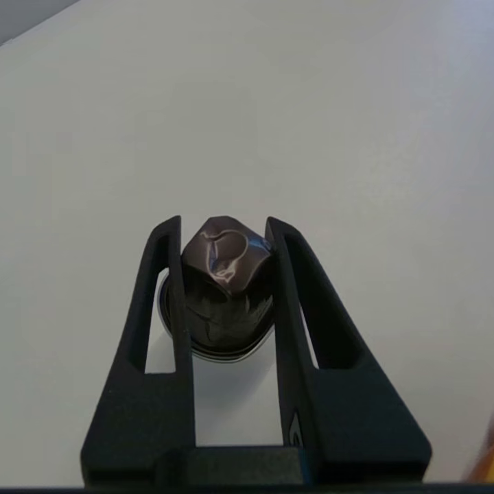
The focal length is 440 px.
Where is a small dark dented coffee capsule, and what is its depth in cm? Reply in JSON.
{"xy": [226, 254], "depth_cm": 10.8}
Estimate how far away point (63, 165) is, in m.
0.214
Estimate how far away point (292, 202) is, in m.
0.192
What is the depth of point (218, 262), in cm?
10.7
